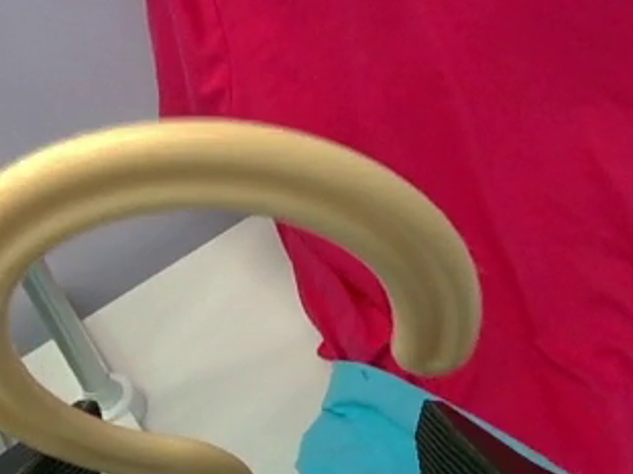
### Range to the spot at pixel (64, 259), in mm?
808 mm

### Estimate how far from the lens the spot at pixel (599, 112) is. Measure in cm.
59.3 cm

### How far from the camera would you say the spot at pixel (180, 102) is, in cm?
65.2 cm

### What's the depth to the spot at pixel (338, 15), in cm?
61.2 cm

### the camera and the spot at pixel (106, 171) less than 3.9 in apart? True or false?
true

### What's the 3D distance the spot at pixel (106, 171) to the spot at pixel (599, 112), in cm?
56.7 cm

